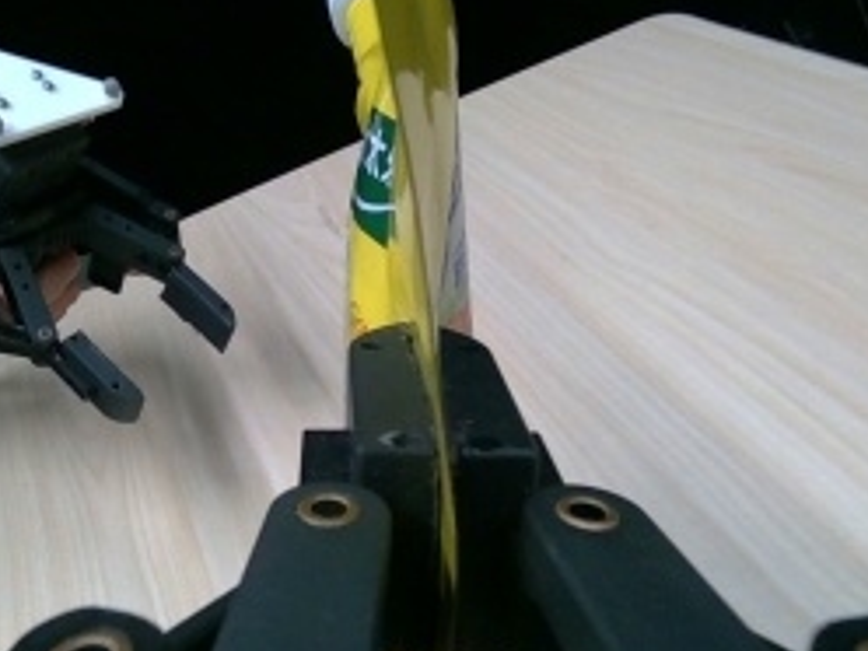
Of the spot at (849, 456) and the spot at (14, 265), the spot at (14, 265) is higher.
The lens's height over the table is 27.0 cm.
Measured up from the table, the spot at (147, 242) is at 10.1 cm.
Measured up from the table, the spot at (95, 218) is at 11.5 cm.
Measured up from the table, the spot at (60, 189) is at 13.0 cm.
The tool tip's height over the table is 19.2 cm.
